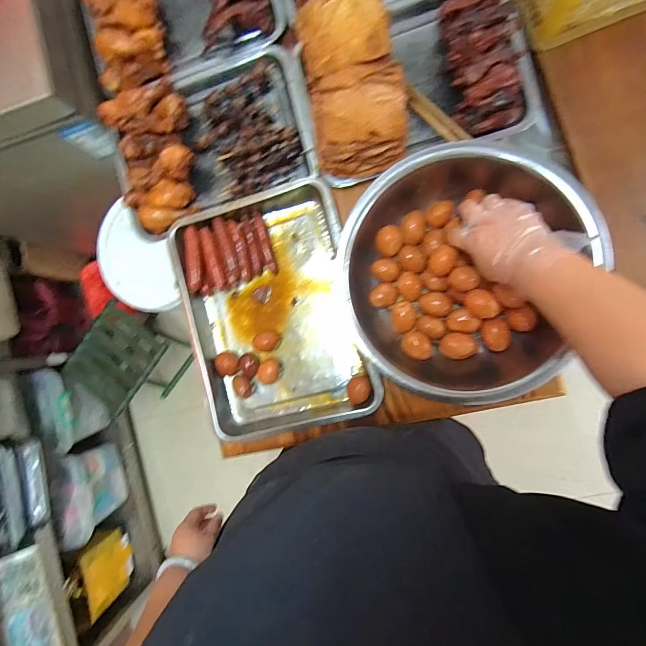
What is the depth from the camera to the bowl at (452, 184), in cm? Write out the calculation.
Edge pixels: (337, 265), (614, 265)
Actual size across the view ≈ 41.5 cm
Size in the image = 614 - 337 = 277 px
Focal length ≈ 350 px
Distance = focal length * actual size / size in the image = 350 * 41.5 / 277 = 52.4 cm
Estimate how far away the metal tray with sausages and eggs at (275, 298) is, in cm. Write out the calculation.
Edge pixels: (245, 197), (303, 428)
Actual size across the view ≈ 40.8 cm
Size in the image = sqrt((303 - 245)^2 + (428 - 197)^2) = 238 px
Distance = focal length * actual size / size in the image = 350 * 40.8 / 238 = 60.0 cm
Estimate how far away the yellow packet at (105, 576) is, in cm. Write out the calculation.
Edge pixels: (119, 528), (91, 625)
Actual size across the view ≈ 35.3 cm
Size in the image = sqrt((119 - 91)^2 + (625 - 528)^2) = 101 px
Distance = focal length * actual size / size in the image = 350 * 35.3 / 101 = 122.3 cm
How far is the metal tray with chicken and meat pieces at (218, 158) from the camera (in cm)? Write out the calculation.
Edge pixels: (132, 209), (314, 136)
Actual size across the view ≈ 33.9 cm
Size in the image = sqrt((314 - 132)^2 + (209 - 136)^2) = 196 px
Distance = focal length * actual size / size in the image = 350 * 33.9 / 196 = 60.5 cm
